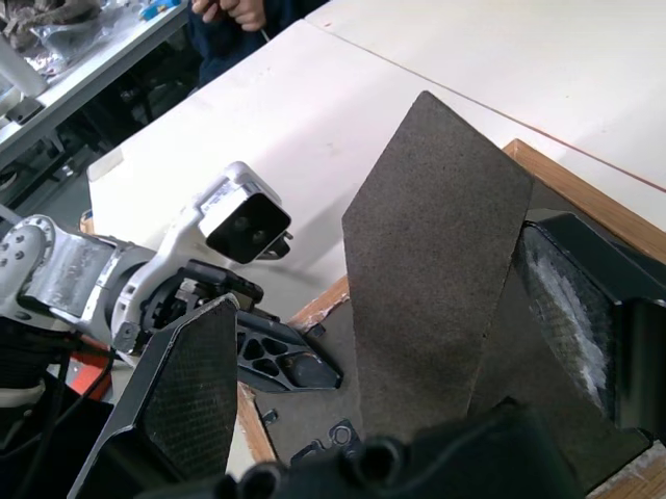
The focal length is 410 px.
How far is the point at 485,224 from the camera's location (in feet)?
0.312

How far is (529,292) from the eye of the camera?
0.283 ft

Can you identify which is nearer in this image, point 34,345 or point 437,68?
point 34,345

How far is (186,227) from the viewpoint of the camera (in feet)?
0.696

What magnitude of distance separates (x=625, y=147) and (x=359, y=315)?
25.5 cm

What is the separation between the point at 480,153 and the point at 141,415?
0.279ft

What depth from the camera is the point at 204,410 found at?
78 millimetres

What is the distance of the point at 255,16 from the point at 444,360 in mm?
884

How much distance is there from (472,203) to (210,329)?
6.6 centimetres

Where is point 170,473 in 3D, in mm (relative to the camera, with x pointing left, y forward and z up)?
(25, 65, -36)

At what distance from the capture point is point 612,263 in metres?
0.066

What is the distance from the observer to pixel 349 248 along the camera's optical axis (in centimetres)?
10.7

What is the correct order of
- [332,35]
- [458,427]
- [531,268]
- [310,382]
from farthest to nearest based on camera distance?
[332,35] > [310,382] > [531,268] > [458,427]

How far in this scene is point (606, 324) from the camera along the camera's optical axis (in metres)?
0.063

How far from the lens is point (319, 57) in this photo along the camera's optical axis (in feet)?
1.647

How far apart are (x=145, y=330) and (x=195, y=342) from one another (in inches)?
5.35

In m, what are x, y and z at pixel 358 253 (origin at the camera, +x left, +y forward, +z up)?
(-0.008, 0.106, -0.001)

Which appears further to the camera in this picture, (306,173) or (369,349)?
(306,173)

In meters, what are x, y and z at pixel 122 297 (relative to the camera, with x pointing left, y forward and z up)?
(0.103, 0.204, -0.024)

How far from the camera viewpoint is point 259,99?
1.591 ft

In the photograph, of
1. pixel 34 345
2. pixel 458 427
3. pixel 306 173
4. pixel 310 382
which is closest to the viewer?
pixel 458 427

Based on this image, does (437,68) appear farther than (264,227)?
Yes

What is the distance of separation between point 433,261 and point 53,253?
23.1cm
